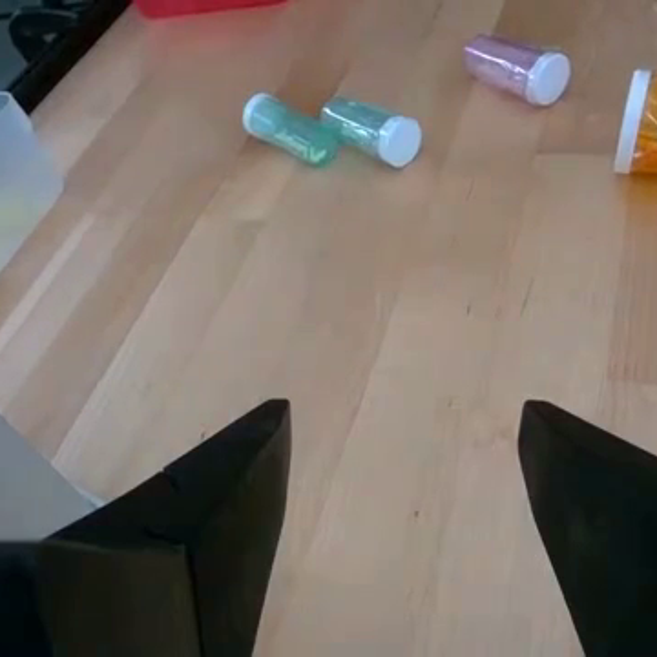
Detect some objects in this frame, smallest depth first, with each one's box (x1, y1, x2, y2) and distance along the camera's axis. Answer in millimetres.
clear plastic container: [321, 97, 422, 168], 324 mm
clear plastic container: [464, 35, 571, 106], 329 mm
clear plastic container: [243, 93, 338, 168], 370 mm

